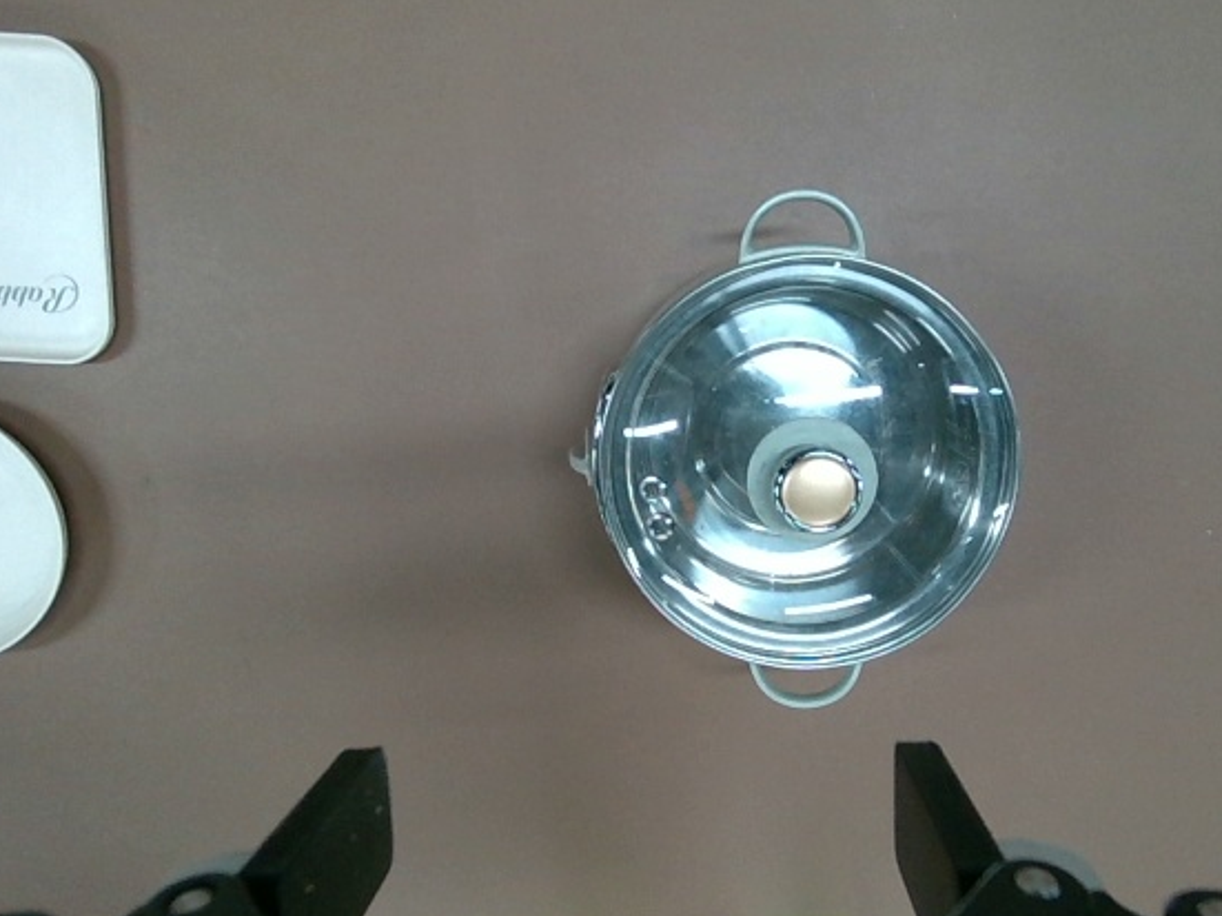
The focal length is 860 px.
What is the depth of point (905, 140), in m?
0.584
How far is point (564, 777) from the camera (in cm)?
66.5
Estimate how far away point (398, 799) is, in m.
0.669
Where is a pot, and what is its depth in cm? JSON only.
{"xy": [799, 464], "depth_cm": 44.7}
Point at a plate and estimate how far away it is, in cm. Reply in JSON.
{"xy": [25, 533], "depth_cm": 62.0}
